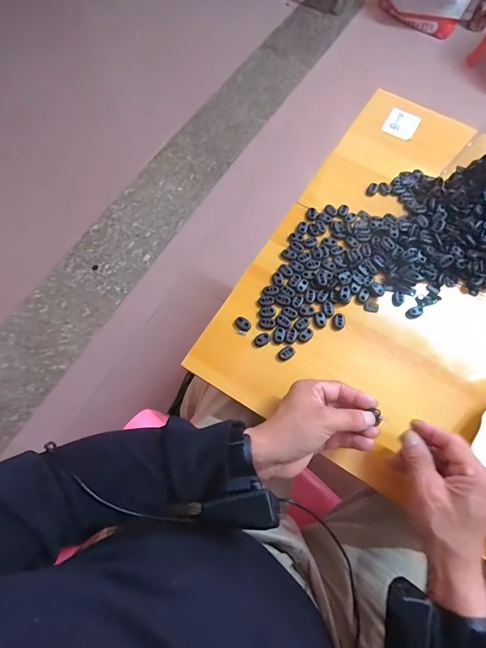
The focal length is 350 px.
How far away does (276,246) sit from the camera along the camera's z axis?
0.49m

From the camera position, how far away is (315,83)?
53.45 inches

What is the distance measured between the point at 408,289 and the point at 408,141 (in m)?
0.28

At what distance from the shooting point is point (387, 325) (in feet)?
1.50

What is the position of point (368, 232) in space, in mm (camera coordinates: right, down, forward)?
(181, -132, 502)

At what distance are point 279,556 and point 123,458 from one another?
0.752 ft

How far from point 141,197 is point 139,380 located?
598mm

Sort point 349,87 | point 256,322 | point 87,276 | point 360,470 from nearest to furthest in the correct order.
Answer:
point 360,470
point 256,322
point 87,276
point 349,87

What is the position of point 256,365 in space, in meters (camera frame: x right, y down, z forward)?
(0.017, 0.052, 0.440)

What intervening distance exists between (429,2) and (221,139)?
43.45 inches

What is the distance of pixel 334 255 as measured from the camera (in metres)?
0.49

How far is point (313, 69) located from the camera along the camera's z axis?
1.36 m

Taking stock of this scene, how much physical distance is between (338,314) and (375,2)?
6.333 feet

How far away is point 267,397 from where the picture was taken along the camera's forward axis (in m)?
0.43

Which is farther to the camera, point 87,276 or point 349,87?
point 349,87

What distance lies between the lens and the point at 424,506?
1.008 ft

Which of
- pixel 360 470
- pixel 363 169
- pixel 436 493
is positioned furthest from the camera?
pixel 363 169

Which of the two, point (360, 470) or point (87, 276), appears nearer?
point (360, 470)

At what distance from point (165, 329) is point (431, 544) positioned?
0.82 meters

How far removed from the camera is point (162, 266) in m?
1.05

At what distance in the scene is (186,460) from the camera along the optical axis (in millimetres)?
338

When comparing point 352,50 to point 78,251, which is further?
point 352,50

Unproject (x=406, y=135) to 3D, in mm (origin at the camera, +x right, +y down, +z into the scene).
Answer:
(275, -316, 583)
